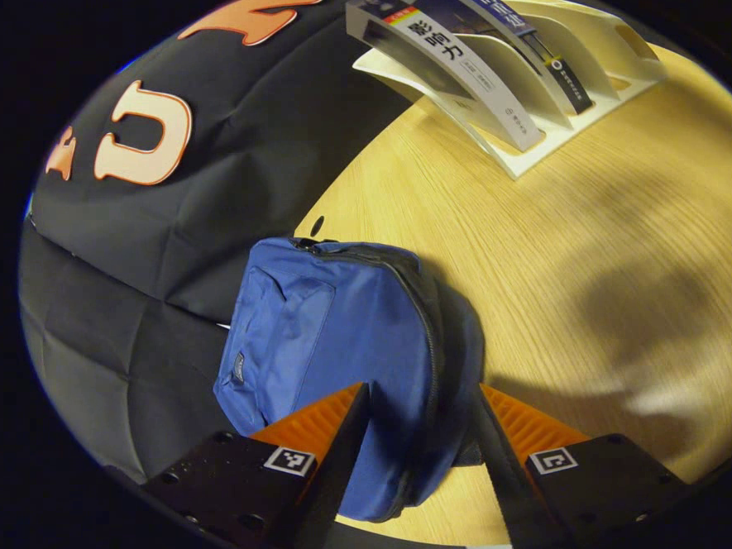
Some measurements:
What distance is the surface at (509, 464) from the camera at?
[a] 9 centimetres [b] 2 centimetres [c] 6 centimetres [d] 4 centimetres
[c]
Estimate the true distance between the surface at (197, 345) and the surface at (509, 464).
[a] 47 centimetres [b] 89 centimetres
[b]
How far off is the surface at (351, 236) from whoever took this picture?
[a] 43 centimetres [b] 21 centimetres
[a]
Need depth of the surface at (506, 264) from the camera.
[a] 47 centimetres [b] 29 centimetres [c] 18 centimetres
[c]
So how far away from us is the surface at (596, 269) in this picture?
[a] 25 centimetres [b] 12 centimetres
[b]
Camera-to-surface at (530, 181) range?
[a] 12 centimetres [b] 19 centimetres
[b]
Find the distance between the surface at (387, 199) and the camera.
[a] 24 centimetres [b] 38 centimetres
[b]
